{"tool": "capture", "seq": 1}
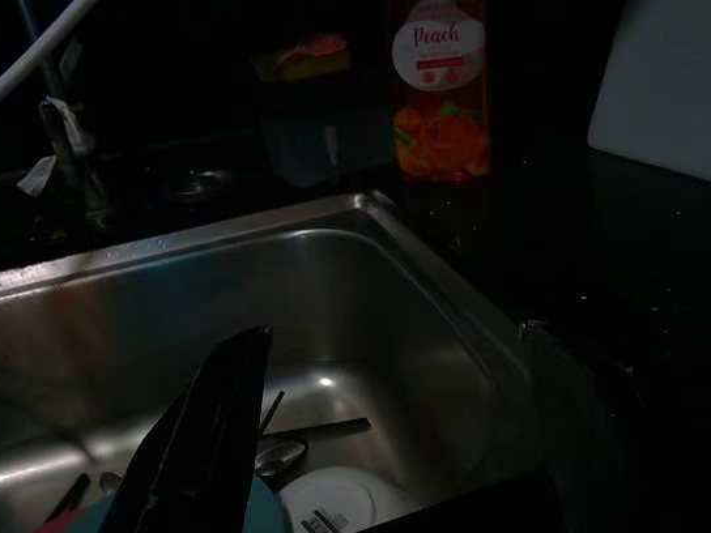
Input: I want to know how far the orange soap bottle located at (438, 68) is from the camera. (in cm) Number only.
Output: 45.1
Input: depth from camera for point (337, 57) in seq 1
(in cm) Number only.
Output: 50.5
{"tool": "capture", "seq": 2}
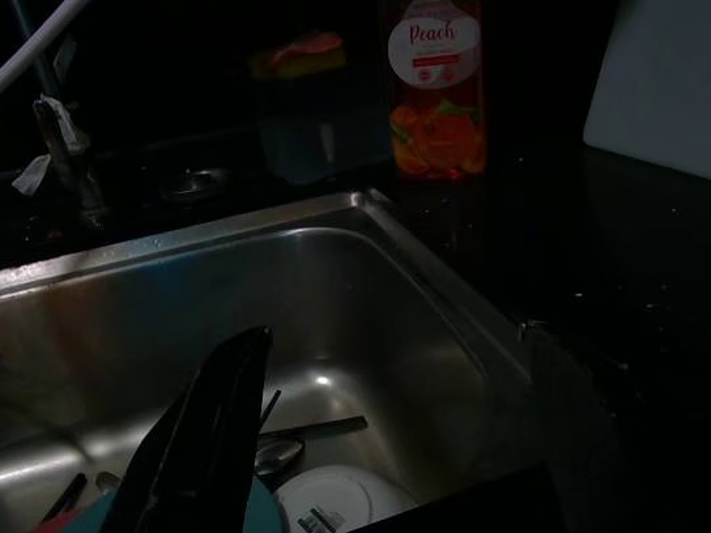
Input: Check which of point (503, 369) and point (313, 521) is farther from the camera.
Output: point (313, 521)
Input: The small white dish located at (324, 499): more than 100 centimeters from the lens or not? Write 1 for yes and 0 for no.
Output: 0
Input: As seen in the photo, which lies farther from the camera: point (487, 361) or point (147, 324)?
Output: point (147, 324)
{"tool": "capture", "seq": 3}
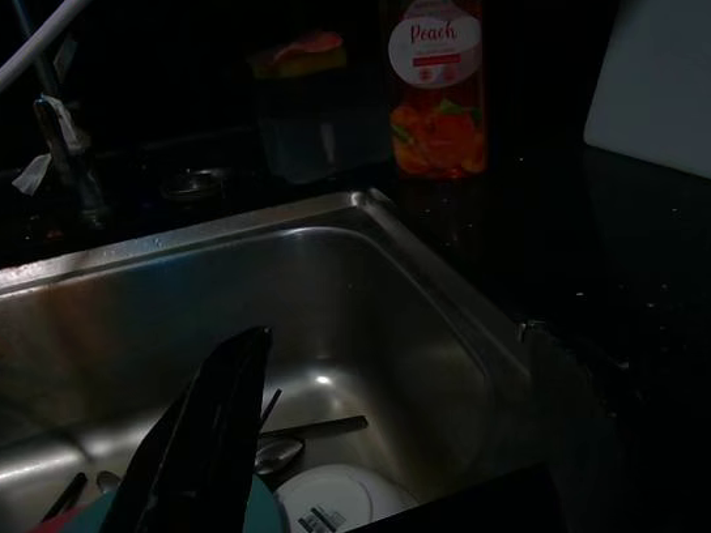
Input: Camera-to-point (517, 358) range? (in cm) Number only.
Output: 29.5
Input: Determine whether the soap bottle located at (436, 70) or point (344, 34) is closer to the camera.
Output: soap bottle located at (436, 70)
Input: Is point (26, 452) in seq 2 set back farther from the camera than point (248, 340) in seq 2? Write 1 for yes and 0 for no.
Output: 1
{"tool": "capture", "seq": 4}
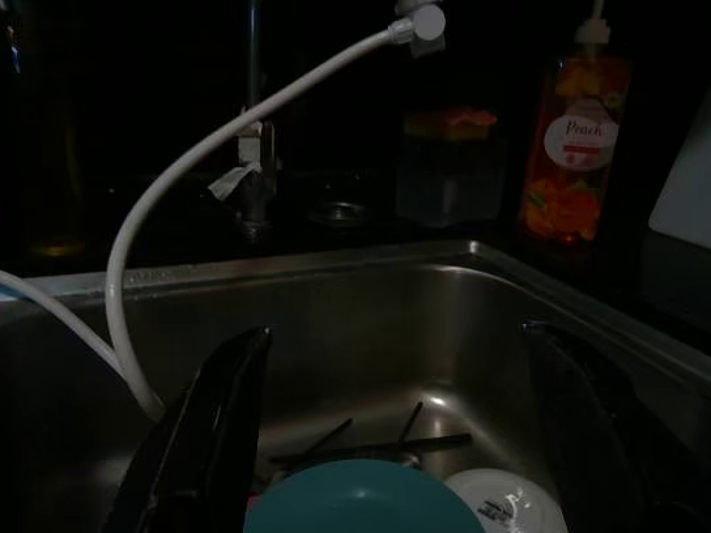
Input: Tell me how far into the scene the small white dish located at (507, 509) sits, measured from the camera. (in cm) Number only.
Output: 47.6
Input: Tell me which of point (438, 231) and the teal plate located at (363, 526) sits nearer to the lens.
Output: teal plate located at (363, 526)
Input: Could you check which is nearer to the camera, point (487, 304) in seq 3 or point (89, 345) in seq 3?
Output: point (487, 304) in seq 3
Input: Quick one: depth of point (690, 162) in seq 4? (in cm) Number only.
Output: 65.2
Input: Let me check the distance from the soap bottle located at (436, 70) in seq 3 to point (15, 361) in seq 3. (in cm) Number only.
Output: 47.9
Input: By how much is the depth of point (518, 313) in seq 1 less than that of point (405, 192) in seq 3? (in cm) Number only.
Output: 18.8
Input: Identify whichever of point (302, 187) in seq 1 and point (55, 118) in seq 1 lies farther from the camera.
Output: point (302, 187) in seq 1
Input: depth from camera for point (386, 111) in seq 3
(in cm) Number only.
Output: 55.8
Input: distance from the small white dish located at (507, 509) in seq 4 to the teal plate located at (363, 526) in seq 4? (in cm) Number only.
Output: 13.1
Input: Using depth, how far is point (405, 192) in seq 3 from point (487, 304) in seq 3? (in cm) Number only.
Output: 19.1
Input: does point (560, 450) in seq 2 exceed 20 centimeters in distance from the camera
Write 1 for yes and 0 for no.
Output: 0
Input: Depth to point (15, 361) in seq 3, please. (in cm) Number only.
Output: 51.0
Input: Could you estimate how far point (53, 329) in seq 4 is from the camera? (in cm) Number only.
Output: 45.5
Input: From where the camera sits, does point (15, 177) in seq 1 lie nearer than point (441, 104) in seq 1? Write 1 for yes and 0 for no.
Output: 0
